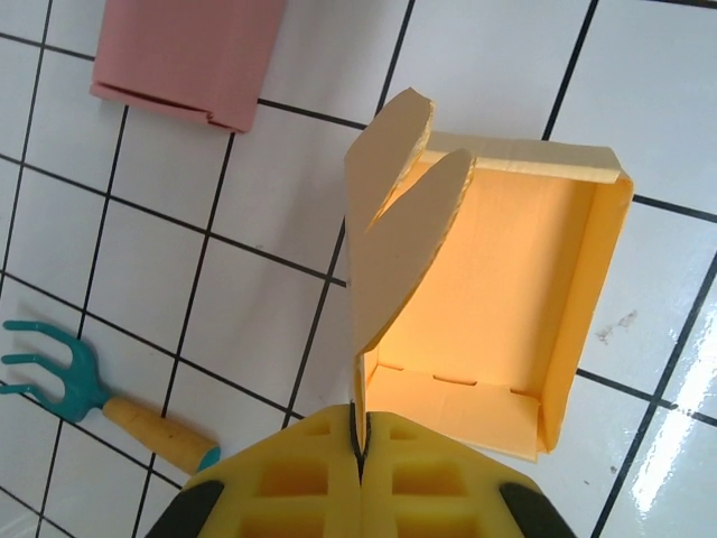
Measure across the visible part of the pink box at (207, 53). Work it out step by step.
Actual size ≈ 11.0 cm
Opposite edges: (102, 28), (266, 67)
Size in pixels = √((266 - 102)² + (67 - 28)²) = 169 px
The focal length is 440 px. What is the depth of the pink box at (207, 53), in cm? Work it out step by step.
Depth = focal length · actual size / size in pixels = 440 · 11.0 / 169 = 28.6 cm
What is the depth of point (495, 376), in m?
0.260
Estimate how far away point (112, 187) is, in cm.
35.0
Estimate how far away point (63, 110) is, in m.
0.361
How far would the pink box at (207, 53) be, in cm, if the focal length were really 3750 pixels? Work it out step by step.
Depth = focal length · actual size / size in pixels = 3750 · 11.0 / 169 = 244.1 cm
